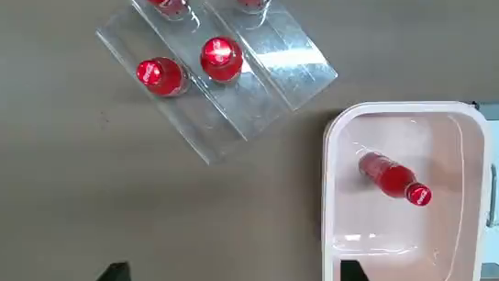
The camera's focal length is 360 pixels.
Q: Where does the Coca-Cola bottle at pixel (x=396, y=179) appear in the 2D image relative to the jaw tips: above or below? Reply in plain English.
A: In the 2D image, the Coca-Cola bottle at pixel (x=396, y=179) is above the jaw tips.
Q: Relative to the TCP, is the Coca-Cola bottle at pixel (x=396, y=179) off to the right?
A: Yes
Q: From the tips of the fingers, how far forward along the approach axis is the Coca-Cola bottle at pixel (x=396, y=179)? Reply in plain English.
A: Looking down the gripper's axis, the fingertips are behind the Coca-Cola bottle at pixel (x=396, y=179) by 356mm.
